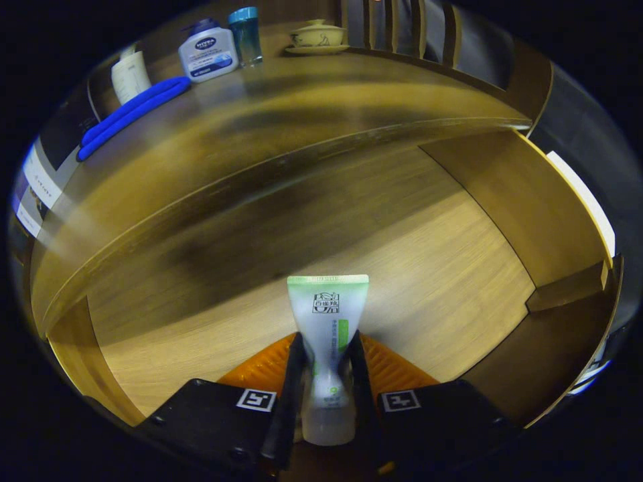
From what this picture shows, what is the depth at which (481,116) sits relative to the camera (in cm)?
8.3

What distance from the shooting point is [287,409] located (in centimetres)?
5.4

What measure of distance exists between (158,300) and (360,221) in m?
0.200

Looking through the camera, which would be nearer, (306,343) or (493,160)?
(306,343)

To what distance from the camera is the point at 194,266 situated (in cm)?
16.7

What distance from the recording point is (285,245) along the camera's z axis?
171 millimetres

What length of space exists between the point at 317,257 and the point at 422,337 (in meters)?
0.103

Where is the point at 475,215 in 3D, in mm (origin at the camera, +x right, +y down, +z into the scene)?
(143, -30, 168)

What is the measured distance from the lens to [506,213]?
145mm

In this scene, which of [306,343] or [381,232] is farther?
[381,232]

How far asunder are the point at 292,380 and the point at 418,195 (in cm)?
18.7

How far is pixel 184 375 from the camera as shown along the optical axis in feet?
0.396

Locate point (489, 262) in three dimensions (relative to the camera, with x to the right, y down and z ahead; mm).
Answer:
(142, 19, 146)

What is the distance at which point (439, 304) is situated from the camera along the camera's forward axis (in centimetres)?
13.7

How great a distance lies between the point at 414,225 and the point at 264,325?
14.6cm

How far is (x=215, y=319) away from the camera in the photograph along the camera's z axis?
14.4 centimetres

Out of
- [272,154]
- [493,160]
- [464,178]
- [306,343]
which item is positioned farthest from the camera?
[464,178]

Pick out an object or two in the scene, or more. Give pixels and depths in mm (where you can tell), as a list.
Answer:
- drawer (368, 241): 167 mm
- teal cup (246, 37)
- white bottle (206, 54)
- blue cloth (130, 113)
- saucer (318, 51)
- desk (301, 106)
